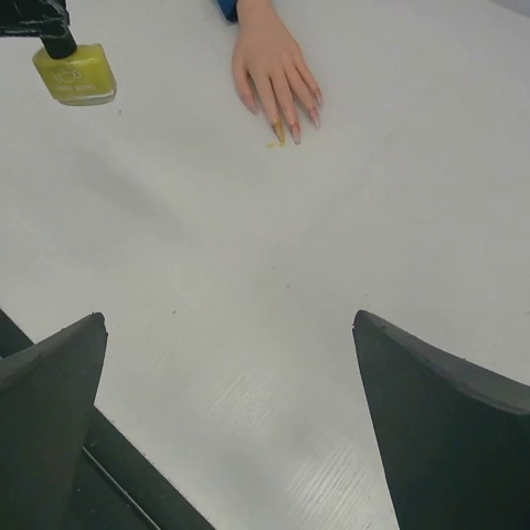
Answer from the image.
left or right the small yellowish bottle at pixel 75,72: Left.
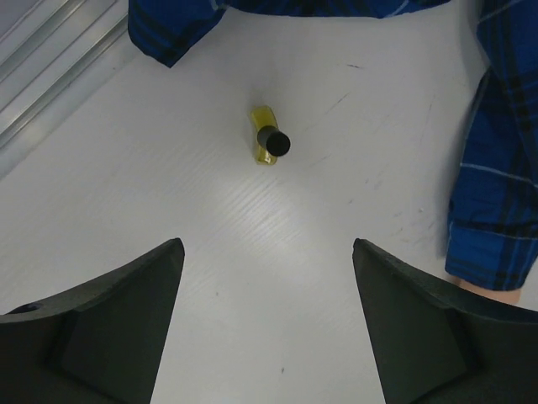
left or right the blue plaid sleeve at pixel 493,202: Right.
